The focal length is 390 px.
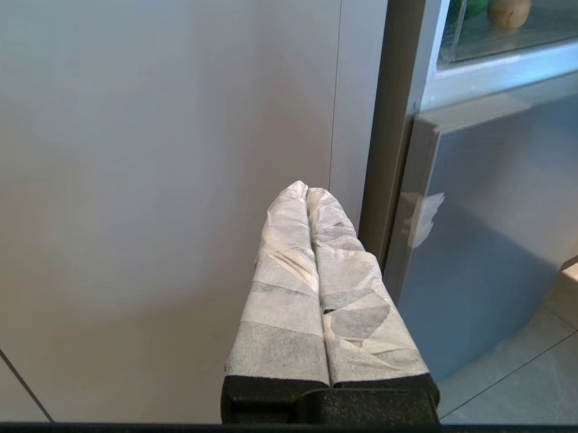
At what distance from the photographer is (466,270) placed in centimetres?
77.4

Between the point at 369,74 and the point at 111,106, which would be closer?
the point at 111,106

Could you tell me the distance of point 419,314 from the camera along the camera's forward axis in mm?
771

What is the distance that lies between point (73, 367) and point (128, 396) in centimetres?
12.9

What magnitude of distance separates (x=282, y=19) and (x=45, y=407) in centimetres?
61.1

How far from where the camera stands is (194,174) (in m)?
0.468

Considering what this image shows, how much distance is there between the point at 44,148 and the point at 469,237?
2.145 feet

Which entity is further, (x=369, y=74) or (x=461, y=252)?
(x=461, y=252)

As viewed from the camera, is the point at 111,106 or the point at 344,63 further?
the point at 344,63

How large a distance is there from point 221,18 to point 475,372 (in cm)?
112.3

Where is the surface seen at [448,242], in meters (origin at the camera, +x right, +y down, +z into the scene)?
(0.268, 0.043, 0.678)

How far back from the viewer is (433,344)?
2.952 ft

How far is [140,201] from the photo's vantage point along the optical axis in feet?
1.482

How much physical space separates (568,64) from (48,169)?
818 millimetres

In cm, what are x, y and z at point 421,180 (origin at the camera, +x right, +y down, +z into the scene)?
(18.7, -5.1, 57.2)

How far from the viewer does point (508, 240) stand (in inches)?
31.33

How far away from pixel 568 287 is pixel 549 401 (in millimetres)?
481

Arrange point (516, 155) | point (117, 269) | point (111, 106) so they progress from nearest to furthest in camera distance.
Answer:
point (111, 106) < point (117, 269) < point (516, 155)

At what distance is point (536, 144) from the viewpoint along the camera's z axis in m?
0.654

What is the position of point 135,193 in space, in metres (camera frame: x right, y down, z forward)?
(-0.175, -0.026, 0.443)

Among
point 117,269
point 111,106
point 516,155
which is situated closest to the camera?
point 111,106

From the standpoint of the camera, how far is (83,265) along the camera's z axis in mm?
458

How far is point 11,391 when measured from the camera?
0.504m
